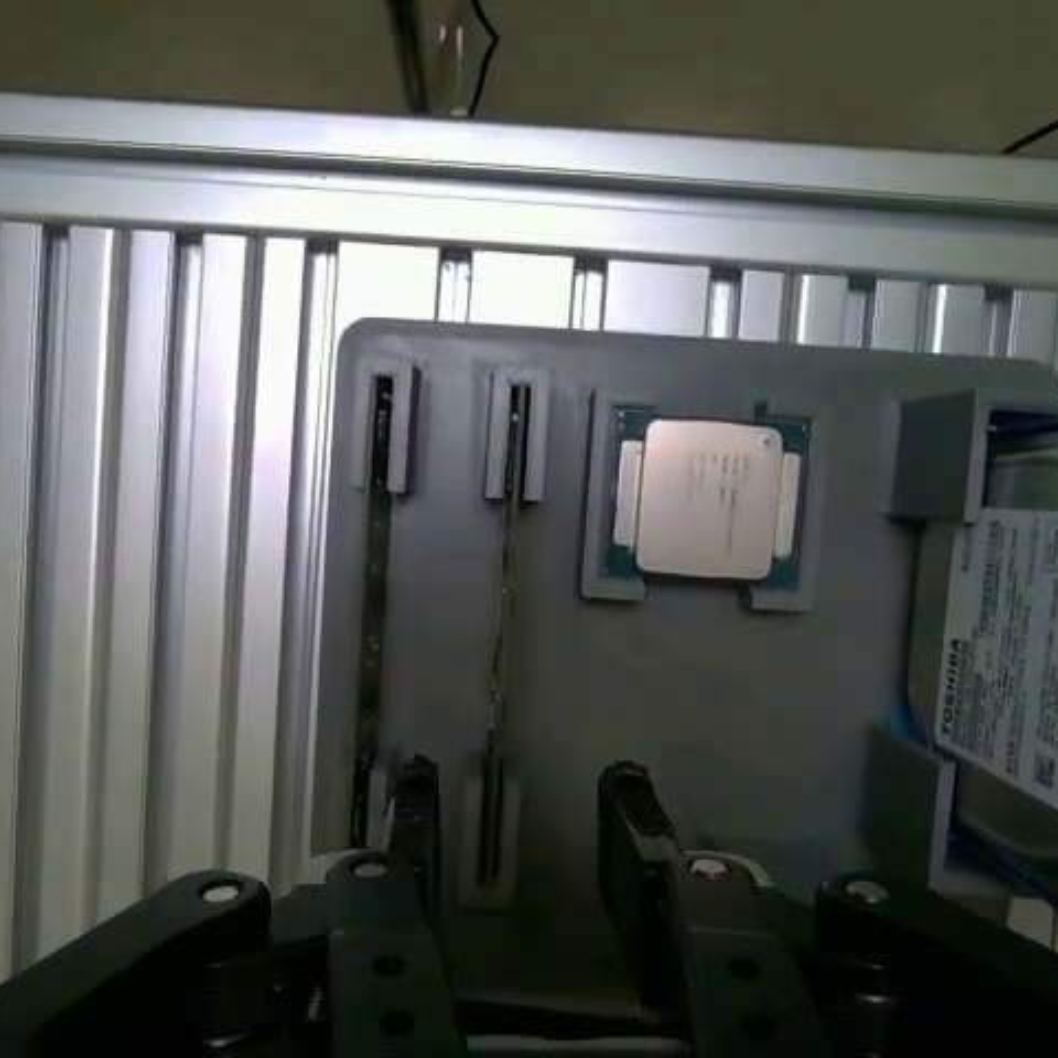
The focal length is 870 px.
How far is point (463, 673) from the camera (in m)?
0.250
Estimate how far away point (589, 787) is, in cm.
25.1
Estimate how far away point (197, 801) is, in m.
0.266
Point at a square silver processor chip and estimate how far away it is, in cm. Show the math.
Pixel: (710, 474)
Opposite edges: (701, 575), (715, 421)
Apparent size = √((715 - 701)² + (575 - 421)²) = 155 px
True size ≈ 4.1 cm
Depth = focal length · true size / apparent size = 870 · 4.1 / 155 = 23.0 cm
